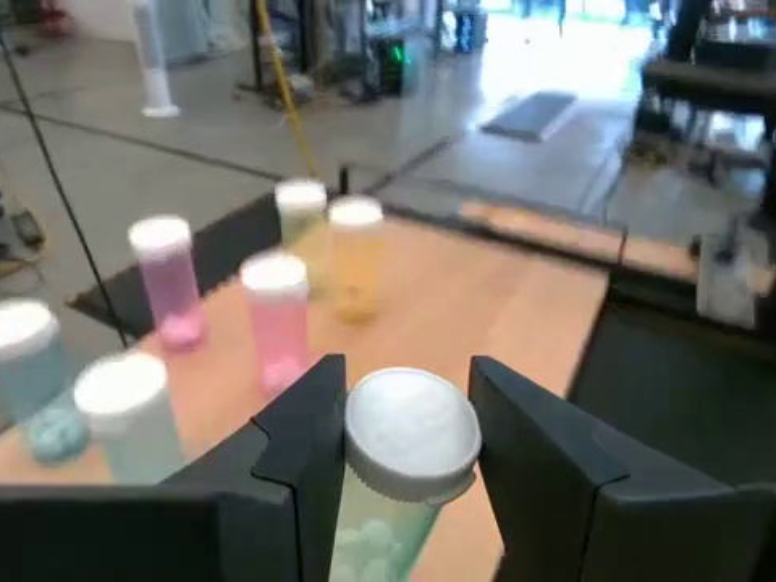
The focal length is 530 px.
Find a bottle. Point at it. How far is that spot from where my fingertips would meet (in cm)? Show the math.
Where the fingertips would meet: pixel (411, 387), depth: about 11.0 cm
Bottle: pixel (12, 332), depth: about 17.6 cm
Ahead = object depth - fingertip depth = 17.6 - 11.0 = 6.6 cm
Right of the fingertips: about -12.9 cm
Down from the fingertips: about -0.7 cm
Straight-line distance = sqrt(ahead^2 + right^2 + down^2) = sqrt(6.6^2 + (-12.9)^2 + (-0.7)^2) = 14.5 cm
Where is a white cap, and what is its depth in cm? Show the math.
Location: (411, 419)
Opposite edges: (413, 369), (413, 501)
Span in pixels = 501 - 369 = 132 px
Real span: about 2.5 cm
Depth = focal length * real span / span in pixels = 530 * 2.5 / 132 = 10.0 cm
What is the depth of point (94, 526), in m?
0.035
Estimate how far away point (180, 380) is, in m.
0.244
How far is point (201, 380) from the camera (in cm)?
24.5
